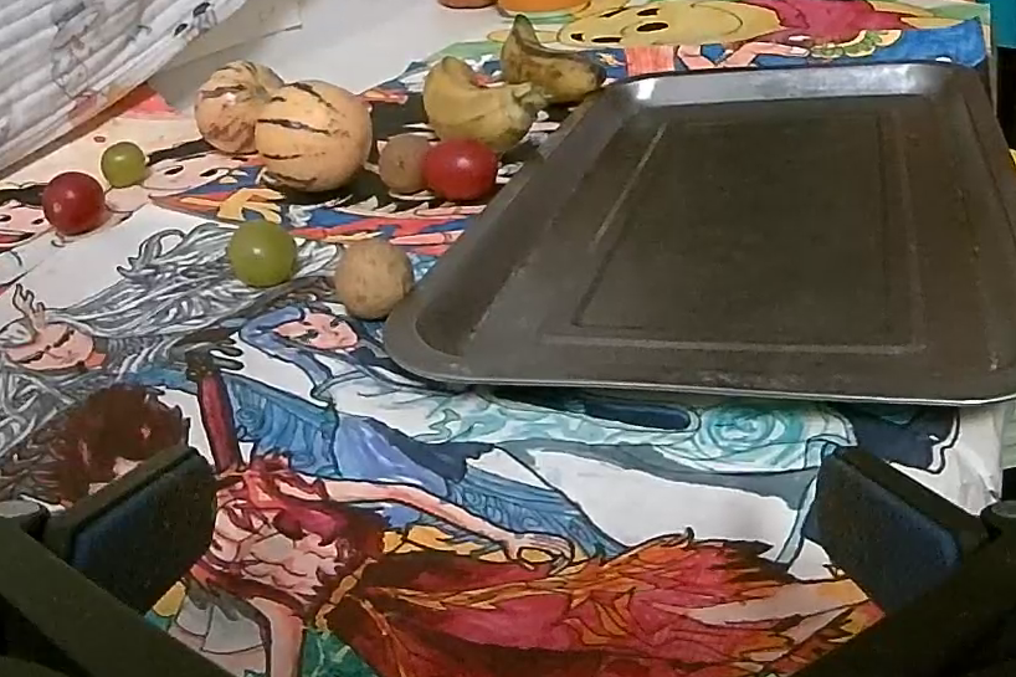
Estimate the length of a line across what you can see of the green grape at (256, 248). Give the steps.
Physical span: about 3.0 cm
Endpoints: (232, 231), (293, 276)
Span in pixels = sqrt((293 - 232)^2 + (276 - 231)^2) = 76 px
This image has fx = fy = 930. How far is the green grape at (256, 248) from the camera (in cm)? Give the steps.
Depth = focal length * physical span / span in pixels = 930 * 3.0 / 76 = 36.7 cm
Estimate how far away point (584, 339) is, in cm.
29.2
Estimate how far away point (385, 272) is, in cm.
30.5
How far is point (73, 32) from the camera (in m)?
0.487
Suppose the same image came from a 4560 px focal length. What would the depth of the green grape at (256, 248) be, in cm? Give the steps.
Depth = focal length * physical span / span in pixels = 4560 * 3.0 / 76 = 180.0 cm
